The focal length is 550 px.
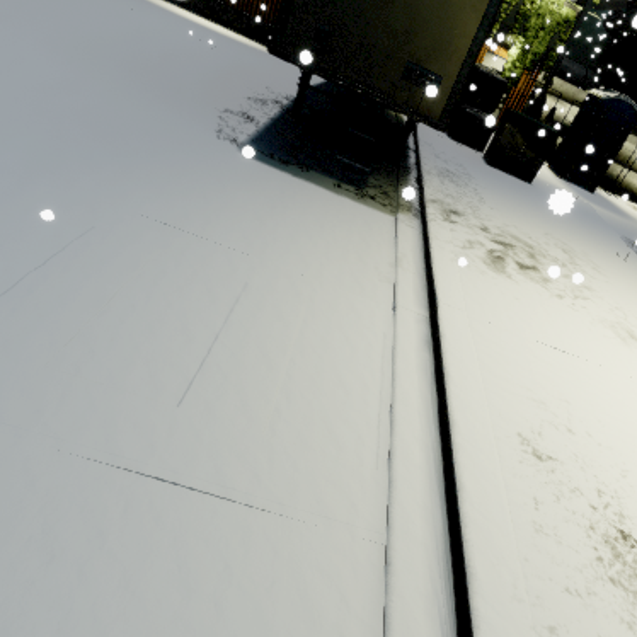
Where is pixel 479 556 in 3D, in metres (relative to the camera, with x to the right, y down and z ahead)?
(0.94, 1.38, 3.01)

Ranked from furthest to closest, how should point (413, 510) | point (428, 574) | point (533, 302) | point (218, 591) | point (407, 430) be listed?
point (533, 302)
point (407, 430)
point (413, 510)
point (428, 574)
point (218, 591)

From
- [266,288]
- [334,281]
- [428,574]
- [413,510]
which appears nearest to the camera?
[428,574]

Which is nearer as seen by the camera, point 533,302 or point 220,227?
point 220,227

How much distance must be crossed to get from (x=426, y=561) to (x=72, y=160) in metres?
5.39

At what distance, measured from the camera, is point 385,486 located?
368cm

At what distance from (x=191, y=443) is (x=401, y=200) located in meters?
6.54

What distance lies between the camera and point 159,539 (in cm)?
291

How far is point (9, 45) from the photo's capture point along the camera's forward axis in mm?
8638

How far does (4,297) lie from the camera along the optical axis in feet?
13.5

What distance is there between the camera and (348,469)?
146 inches

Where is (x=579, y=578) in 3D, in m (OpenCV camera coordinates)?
(1.63, 1.62, 3.12)

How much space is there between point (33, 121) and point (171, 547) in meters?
5.60

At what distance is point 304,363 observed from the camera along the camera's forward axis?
4.54 meters

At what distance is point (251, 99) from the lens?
36.8 feet

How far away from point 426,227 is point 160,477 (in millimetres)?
5718

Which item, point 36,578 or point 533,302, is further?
point 533,302

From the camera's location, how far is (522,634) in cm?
266

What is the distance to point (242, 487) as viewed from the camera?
3.31 metres

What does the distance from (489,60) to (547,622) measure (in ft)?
72.8

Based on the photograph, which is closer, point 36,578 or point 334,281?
point 36,578

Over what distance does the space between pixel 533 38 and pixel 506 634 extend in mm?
22266

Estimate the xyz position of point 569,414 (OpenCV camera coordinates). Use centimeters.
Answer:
(233, 89, 471)
